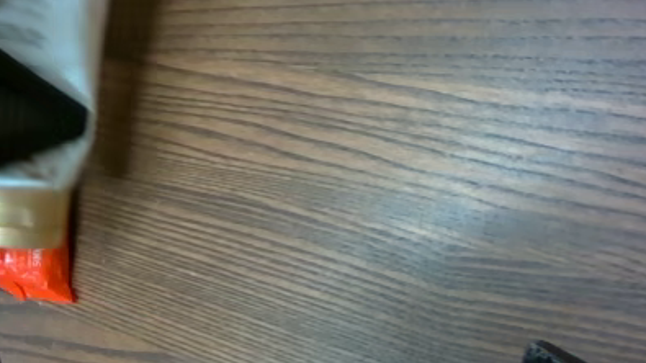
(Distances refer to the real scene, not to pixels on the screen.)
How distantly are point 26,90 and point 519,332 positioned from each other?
238mm

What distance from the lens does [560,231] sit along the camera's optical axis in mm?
237

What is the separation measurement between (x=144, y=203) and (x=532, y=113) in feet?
0.666

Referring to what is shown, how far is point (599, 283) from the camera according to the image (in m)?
0.232

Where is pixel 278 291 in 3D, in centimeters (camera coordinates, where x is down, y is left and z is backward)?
(5.6, 2.3, -26.9)

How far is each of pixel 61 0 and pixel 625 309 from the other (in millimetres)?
282

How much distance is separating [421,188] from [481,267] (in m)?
0.043

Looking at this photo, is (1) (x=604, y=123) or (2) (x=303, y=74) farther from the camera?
(2) (x=303, y=74)

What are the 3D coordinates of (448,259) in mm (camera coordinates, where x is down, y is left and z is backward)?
(35, -56, -248)

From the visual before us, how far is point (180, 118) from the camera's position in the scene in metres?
0.291

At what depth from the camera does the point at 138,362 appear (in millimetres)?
288

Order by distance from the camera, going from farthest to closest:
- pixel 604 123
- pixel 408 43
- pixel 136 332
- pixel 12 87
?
pixel 136 332
pixel 408 43
pixel 604 123
pixel 12 87

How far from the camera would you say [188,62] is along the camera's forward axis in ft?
0.958

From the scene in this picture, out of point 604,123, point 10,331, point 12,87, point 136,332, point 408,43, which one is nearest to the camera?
point 12,87

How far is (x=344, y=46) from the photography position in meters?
0.268

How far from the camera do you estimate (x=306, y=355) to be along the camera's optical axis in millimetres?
262

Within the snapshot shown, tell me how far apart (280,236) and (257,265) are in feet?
0.065

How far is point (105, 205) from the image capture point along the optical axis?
301 millimetres

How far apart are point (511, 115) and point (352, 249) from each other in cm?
9.4

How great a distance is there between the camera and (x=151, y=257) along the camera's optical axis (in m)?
0.290

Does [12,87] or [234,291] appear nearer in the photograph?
[12,87]

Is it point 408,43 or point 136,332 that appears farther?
point 136,332

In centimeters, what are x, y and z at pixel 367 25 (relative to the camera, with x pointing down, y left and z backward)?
(-7.7, -2.1, -26.5)
